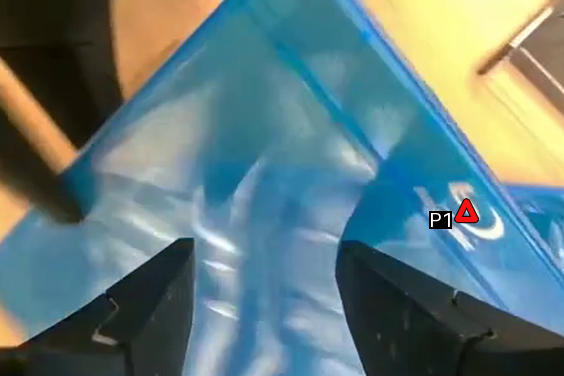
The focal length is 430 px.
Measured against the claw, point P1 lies right.
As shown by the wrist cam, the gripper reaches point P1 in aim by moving up.
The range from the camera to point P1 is 107 millimetres.
